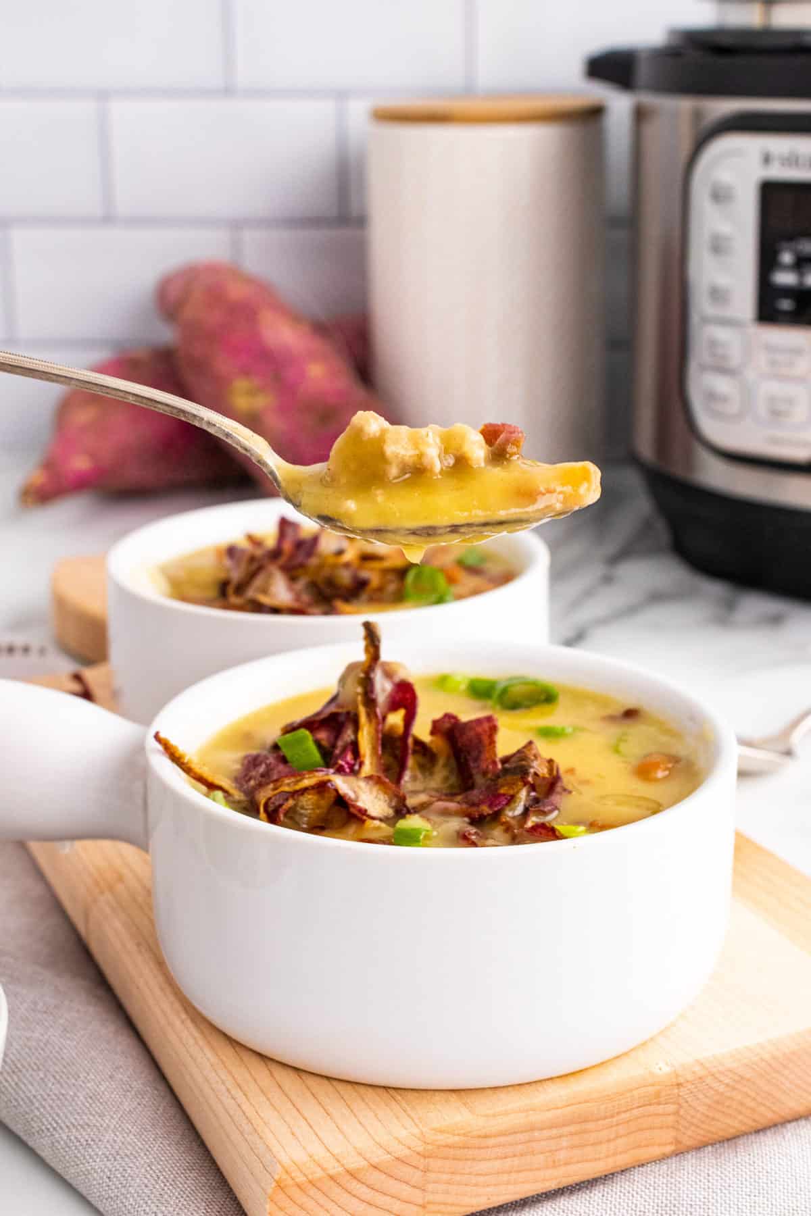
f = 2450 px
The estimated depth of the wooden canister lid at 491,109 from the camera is 103.8 cm.
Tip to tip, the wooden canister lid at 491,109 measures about 9.9 cm.
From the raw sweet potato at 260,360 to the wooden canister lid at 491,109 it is 14.6 cm.
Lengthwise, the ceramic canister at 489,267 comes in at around 15.9 cm.
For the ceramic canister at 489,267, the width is 10.1 cm.
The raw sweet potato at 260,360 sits 106.7 cm from the camera.
